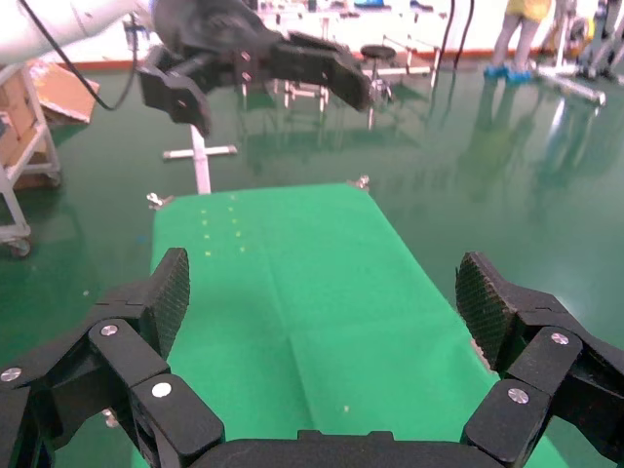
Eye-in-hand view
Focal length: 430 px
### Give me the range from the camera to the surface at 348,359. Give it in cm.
Approx. 74.4 cm

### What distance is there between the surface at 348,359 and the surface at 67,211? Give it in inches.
Approx. 74.4 in

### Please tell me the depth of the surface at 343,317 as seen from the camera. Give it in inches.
Approx. 32.4 in

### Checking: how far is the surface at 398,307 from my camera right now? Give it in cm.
Approx. 84.1 cm

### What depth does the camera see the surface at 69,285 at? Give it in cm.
Approx. 165.3 cm

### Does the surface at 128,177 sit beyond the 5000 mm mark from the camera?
No

